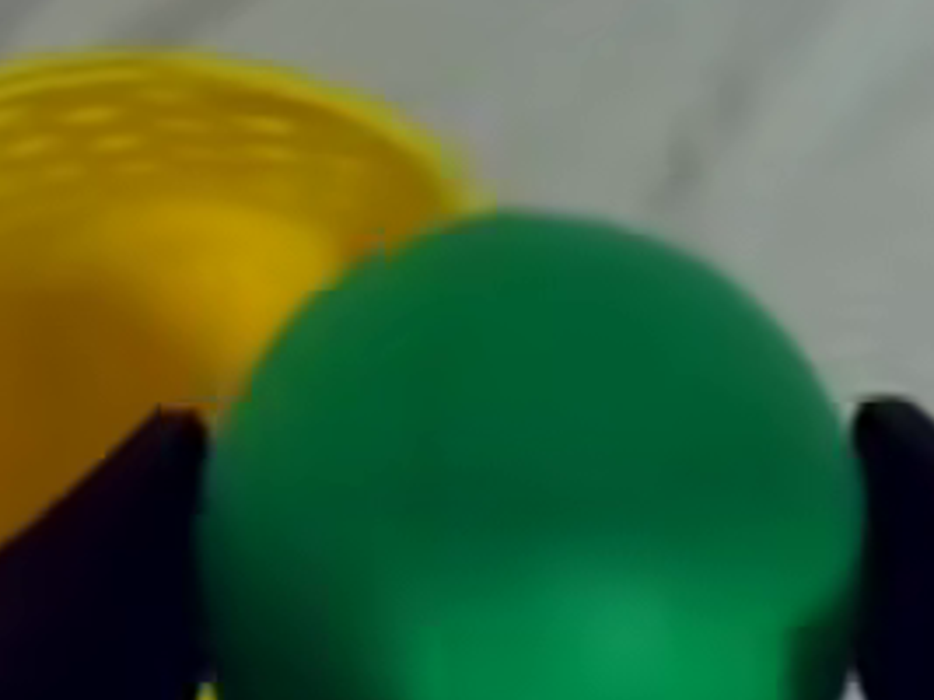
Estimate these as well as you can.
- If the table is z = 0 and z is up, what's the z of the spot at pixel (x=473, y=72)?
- approximately 0.0 centimetres
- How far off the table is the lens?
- approximately 45.4 centimetres
